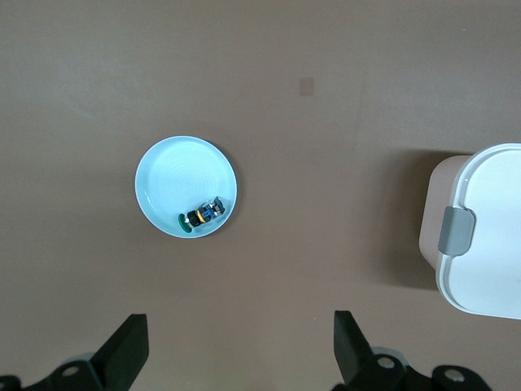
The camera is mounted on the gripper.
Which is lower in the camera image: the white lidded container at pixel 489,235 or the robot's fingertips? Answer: The robot's fingertips.
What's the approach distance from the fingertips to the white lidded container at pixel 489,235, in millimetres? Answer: Roughly 252 millimetres.
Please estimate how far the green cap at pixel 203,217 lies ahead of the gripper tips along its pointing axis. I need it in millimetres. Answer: Roughly 387 millimetres.
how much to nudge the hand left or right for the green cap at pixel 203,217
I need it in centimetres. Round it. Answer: Left 9 centimetres.
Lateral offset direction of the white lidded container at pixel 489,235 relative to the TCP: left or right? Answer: Right.
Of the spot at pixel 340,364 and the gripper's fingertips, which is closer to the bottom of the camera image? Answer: The spot at pixel 340,364.
